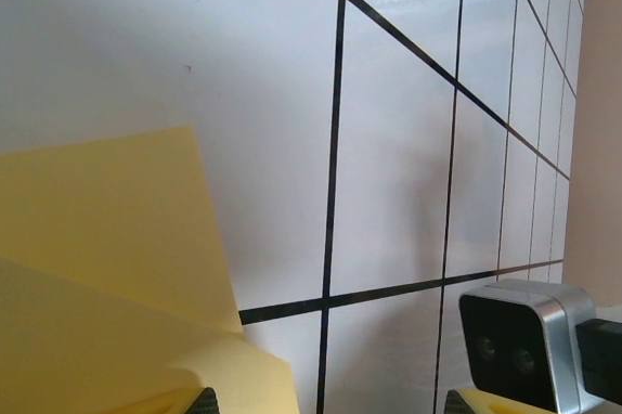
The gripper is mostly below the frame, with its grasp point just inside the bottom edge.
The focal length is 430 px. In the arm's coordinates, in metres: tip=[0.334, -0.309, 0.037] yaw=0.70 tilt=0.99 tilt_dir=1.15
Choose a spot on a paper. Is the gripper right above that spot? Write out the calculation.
Paper: pixel (98, 270)
Where the gripper would land: (237, 377)
Error right in the picture ≈ -0.035 m
Error up in the picture ≈ 0.032 m
Picture right, in the arm's axes = (cos(yaw), sin(yaw)) = (cos(0.70), sin(0.70)) = (0.765, 0.644)
Picture up, in the arm's axes = (-sin(yaw), cos(yaw)) = (-0.644, 0.765)
Move = error right * picture right + error up * picture up = -0.035 * (0.765, 0.644) + 0.032 * (-0.644, 0.765) = (-0.047, 0.002) m
Goal = tip + move = (0.334, -0.309) + (-0.047, 0.002) = (0.287, -0.307) m
Distance to move = sqrt((-0.047)^2 + 0.002^2) = 0.047 m
Lined up (within 0.02 m)? 0.047 >= 0.02, so no
